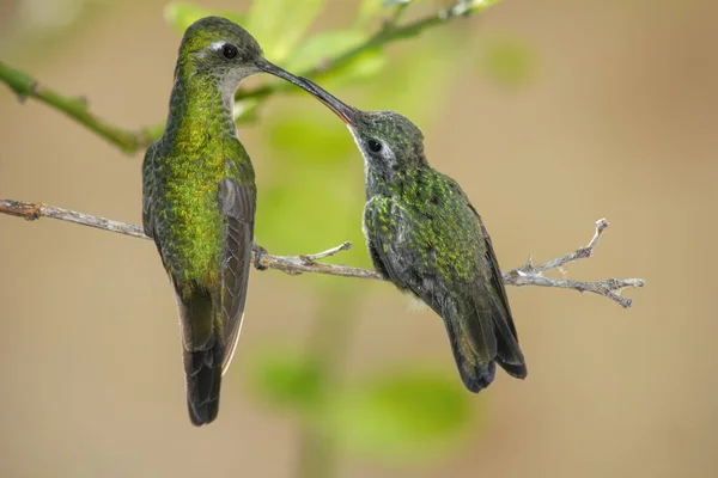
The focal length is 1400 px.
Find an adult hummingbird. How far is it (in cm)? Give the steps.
Location: (204, 200)
Edge pixels: (200, 422), (211, 17)
Span in pixels = √((211 − 200)² + (422 − 17)²) = 405 px
Actual span ≈ 8.9 cm
Distance from the camera = focal length × actual span ÷ span in pixels = 1400 × 8.9 ÷ 405 = 30.8 cm
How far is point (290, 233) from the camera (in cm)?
43.5
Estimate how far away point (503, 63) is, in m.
0.412
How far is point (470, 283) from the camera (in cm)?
31.6
